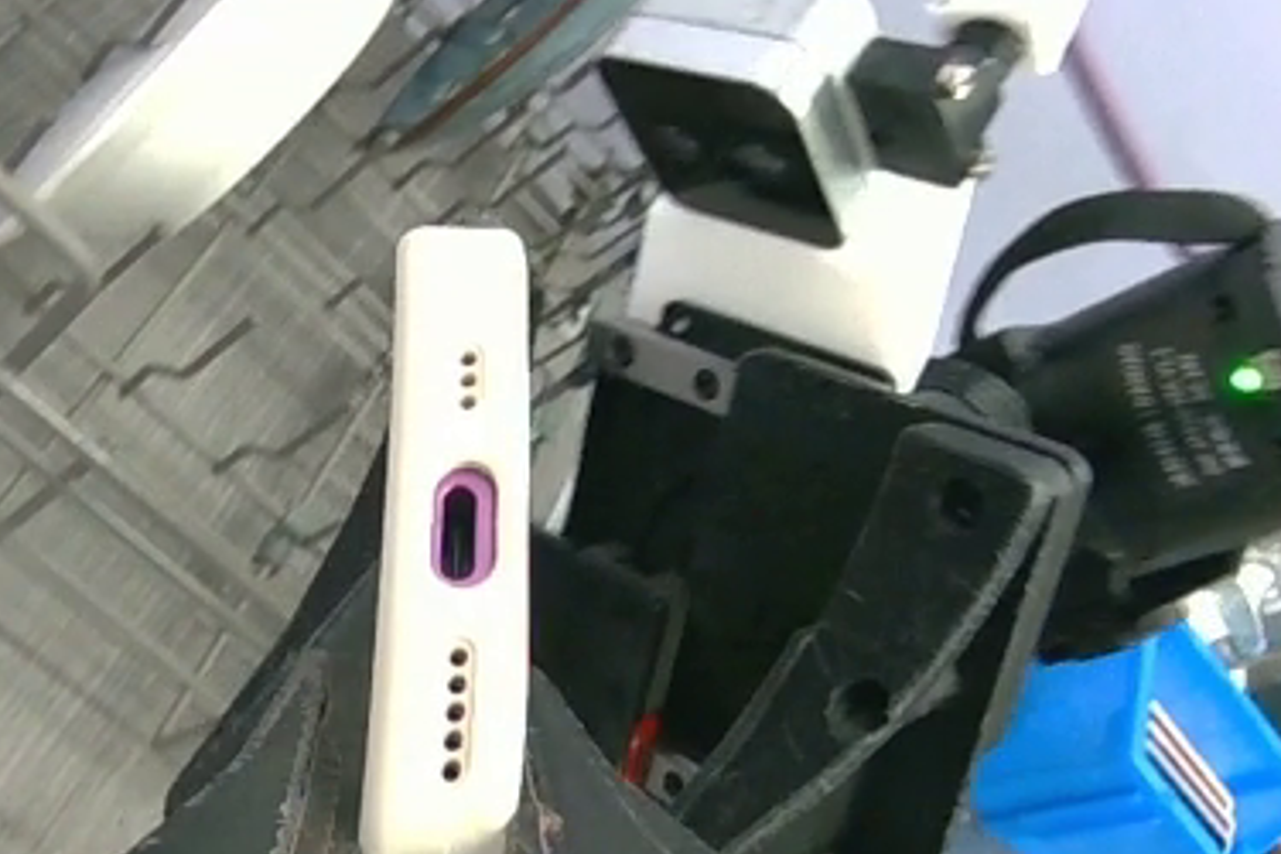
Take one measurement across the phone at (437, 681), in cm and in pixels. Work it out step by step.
Real span ≈ 1.1 cm
Edge pixels: (373, 678), (523, 687)
Span in pixels = √((523 − 373)² + (687 − 678)²) = 150 px
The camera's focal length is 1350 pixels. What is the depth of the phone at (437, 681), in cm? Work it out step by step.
Distance from the camera = focal length × real span / span in pixels = 1350 × 1.1 / 150 = 9.9 cm
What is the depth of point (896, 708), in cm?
19.7
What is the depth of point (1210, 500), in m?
0.256
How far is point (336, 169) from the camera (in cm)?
62.2
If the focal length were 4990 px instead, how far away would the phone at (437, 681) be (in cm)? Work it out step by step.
Distance from the camera = focal length × real span / span in pixels = 4990 × 1.1 / 150 = 36.6 cm
